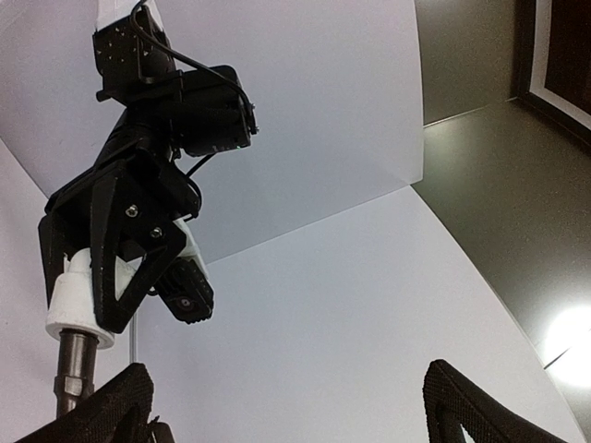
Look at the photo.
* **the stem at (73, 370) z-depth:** 110 millimetres.
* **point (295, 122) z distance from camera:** 706 millimetres.
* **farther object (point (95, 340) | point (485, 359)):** Point (485, 359).
